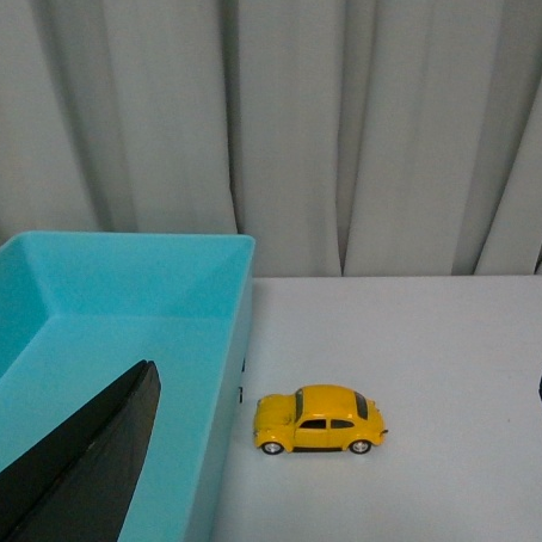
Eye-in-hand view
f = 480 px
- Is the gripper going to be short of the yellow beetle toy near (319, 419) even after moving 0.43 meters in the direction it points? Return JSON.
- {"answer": false}
